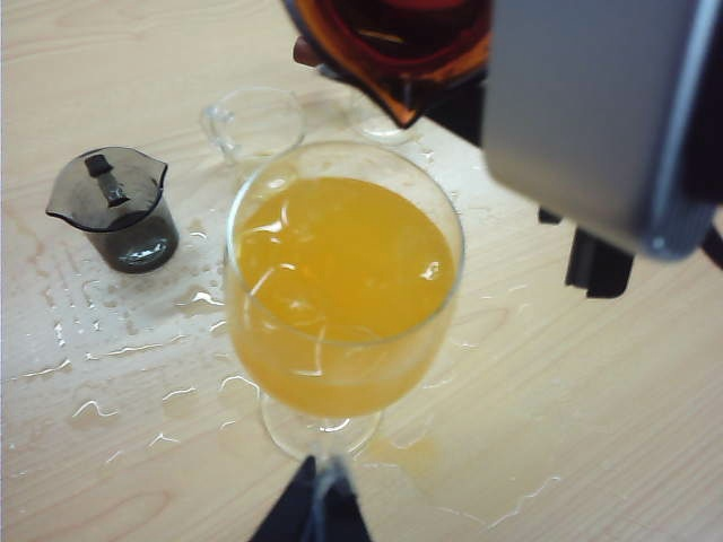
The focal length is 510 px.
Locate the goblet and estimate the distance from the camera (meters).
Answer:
(338, 281), 0.150 meters

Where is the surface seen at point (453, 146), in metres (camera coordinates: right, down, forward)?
(0.067, -0.103, 0.420)

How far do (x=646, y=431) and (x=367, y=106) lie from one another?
315 mm

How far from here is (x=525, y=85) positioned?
0.06 metres

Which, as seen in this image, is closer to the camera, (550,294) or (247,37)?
(550,294)

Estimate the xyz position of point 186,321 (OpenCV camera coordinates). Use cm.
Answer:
(-11.7, 3.1, 32.7)

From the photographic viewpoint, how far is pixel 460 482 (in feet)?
1.00

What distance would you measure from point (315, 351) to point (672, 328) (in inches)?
13.01

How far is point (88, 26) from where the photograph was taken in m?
0.43

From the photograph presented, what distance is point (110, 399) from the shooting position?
0.30m

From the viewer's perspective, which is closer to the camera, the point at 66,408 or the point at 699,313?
the point at 66,408

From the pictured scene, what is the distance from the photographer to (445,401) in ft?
1.07

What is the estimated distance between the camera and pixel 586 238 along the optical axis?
0.469 ft

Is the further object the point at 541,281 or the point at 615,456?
the point at 541,281

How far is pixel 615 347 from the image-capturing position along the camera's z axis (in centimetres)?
35.6

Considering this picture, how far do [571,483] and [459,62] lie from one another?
0.927 ft

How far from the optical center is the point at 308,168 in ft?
0.52

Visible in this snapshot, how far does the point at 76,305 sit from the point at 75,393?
5.7cm
